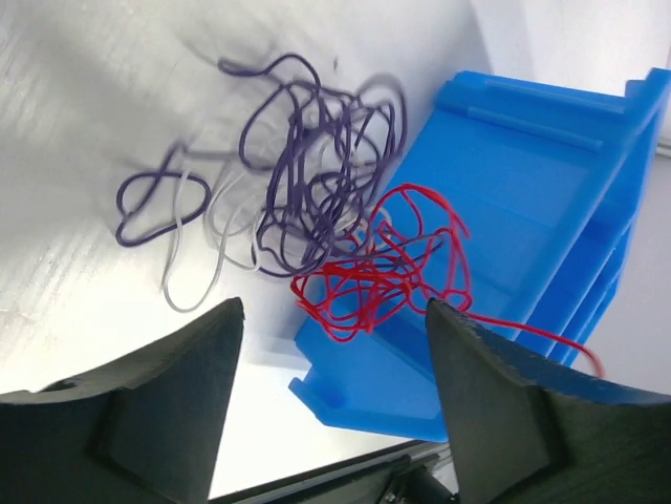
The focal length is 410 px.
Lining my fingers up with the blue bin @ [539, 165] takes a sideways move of 0.105 m right.
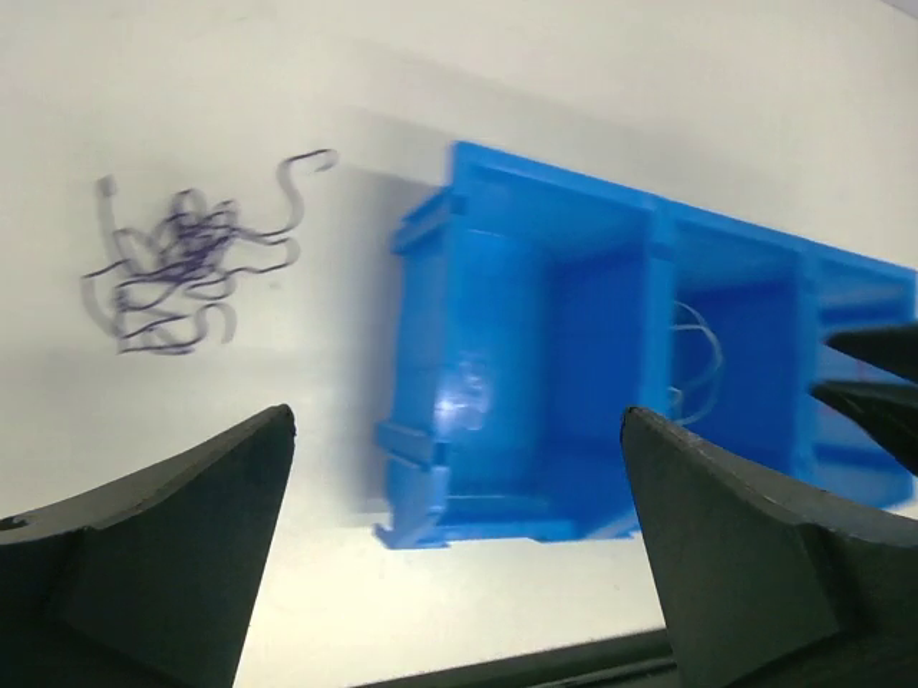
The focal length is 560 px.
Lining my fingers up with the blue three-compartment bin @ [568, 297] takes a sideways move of 0.084 m right.
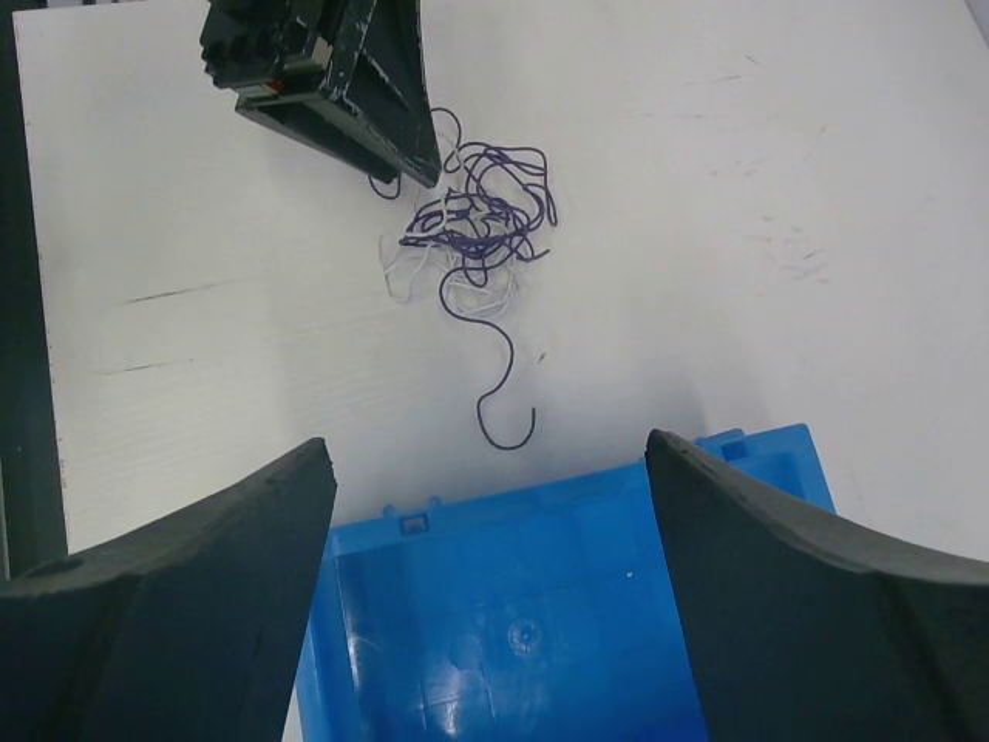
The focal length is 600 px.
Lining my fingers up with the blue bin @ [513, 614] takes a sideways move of 0.011 m right.
